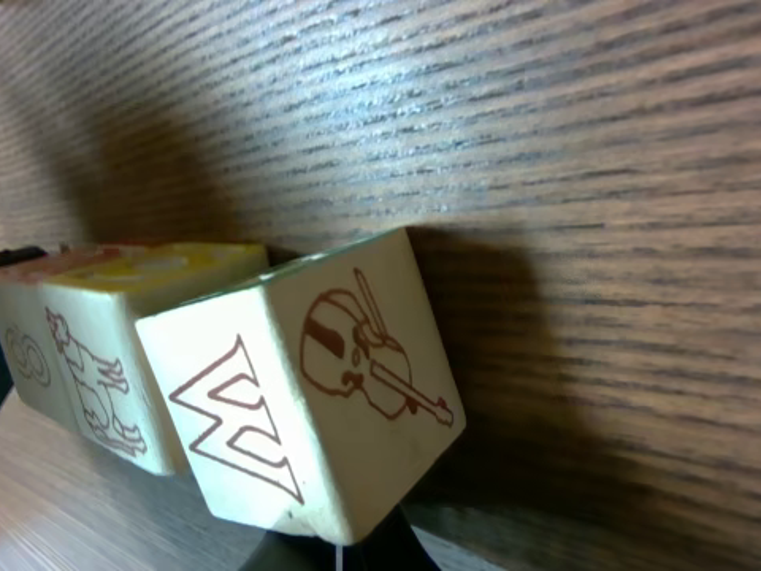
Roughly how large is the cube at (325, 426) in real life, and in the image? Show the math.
Physical size: about 3.2 cm
Edges: (268, 273), (366, 534)
Size in pixels = sqrt((366 - 268)^2 + (534 - 273)^2) = 279 px
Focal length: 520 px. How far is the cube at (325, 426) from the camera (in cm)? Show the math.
Distance from the camera = focal length * physical size / size in pixels = 520 * 3.2 / 279 = 6.0 cm
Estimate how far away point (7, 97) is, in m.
0.14
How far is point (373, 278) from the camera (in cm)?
6.5
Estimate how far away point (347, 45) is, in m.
0.07
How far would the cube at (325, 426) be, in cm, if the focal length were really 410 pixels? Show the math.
Distance from the camera = focal length * physical size / size in pixels = 410 * 3.2 / 279 = 4.7 cm
